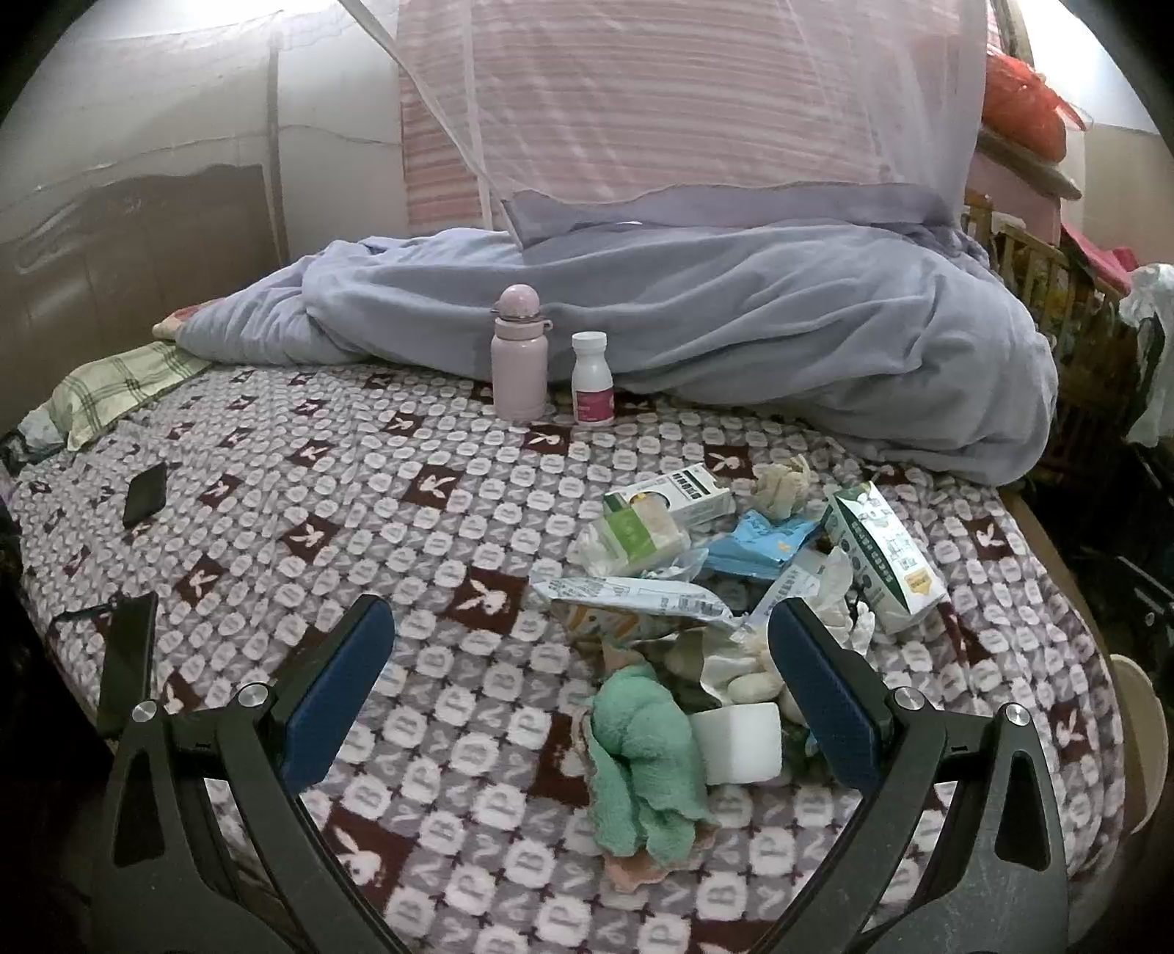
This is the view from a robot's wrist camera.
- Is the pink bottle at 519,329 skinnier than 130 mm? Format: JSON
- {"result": true}
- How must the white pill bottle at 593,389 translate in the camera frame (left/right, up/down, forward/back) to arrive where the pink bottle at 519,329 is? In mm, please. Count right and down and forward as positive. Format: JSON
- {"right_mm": -83, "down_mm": -66, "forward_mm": -22}
